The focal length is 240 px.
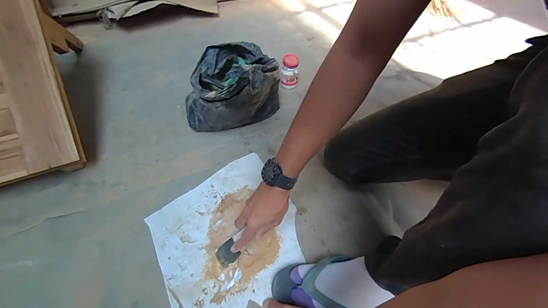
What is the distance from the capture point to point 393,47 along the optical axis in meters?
0.30

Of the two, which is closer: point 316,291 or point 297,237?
point 316,291

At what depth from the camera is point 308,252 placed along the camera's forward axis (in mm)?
488

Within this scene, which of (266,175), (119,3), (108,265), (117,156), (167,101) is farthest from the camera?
(119,3)

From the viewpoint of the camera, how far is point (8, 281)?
1.466 feet

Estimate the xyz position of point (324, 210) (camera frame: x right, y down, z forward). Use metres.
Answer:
(0.117, 0.132, 0.547)

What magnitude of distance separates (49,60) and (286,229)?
72.2 cm

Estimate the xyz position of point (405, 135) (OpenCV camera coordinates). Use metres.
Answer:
(0.249, -0.035, 0.447)

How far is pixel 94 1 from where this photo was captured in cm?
108.2

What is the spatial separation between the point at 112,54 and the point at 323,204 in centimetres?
99.6

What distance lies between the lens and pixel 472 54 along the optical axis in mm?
1307

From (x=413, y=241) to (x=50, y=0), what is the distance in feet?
5.41

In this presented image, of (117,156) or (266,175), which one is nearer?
(266,175)

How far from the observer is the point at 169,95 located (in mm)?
816

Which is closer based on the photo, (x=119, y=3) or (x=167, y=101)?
(x=167, y=101)

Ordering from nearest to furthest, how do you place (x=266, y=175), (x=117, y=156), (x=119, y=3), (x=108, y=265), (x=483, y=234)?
1. (x=483, y=234)
2. (x=266, y=175)
3. (x=108, y=265)
4. (x=117, y=156)
5. (x=119, y=3)

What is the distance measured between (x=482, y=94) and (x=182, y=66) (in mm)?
939

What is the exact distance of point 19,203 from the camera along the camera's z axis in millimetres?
549

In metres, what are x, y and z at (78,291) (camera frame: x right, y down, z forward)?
(-0.365, 0.257, 0.439)

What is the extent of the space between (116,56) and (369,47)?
1007mm

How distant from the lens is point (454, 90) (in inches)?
16.51

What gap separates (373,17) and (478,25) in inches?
58.29

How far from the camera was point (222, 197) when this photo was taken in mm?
557
